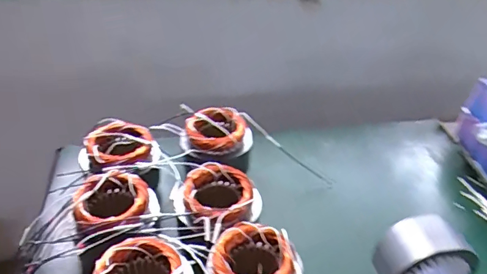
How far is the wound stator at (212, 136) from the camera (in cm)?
95.1
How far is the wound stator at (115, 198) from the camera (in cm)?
77.0
